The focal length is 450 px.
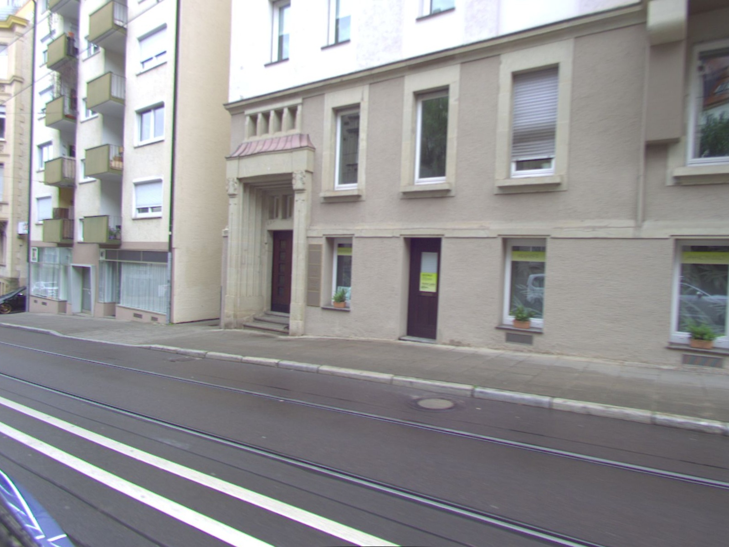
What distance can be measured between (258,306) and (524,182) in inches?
331

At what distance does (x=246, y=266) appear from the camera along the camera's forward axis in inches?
526

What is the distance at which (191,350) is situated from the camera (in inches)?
381

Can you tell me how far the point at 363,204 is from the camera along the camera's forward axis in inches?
424

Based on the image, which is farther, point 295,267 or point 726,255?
point 295,267

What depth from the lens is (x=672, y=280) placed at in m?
7.11

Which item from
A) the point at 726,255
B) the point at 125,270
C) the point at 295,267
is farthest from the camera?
the point at 125,270

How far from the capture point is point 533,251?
878cm

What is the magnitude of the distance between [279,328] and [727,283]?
9.94m

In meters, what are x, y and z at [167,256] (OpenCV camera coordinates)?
(-6.61, -0.56, 15.57)

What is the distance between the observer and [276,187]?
1309 cm

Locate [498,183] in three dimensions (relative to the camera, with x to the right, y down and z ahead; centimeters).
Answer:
(260, -171, 873)

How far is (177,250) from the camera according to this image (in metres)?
15.7

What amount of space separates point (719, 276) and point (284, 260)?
1106 centimetres

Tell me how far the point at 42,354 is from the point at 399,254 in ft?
26.2

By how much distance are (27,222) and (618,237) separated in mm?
31295

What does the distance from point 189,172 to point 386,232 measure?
8.96m

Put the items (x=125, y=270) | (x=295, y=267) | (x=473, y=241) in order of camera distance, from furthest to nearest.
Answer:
(x=125, y=270), (x=295, y=267), (x=473, y=241)

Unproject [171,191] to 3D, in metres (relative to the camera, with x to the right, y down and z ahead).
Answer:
(-6.57, -2.71, 15.72)

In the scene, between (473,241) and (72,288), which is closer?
(473,241)

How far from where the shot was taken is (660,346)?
722 cm

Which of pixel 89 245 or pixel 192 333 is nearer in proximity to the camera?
pixel 192 333

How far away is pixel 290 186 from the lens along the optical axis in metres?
12.8
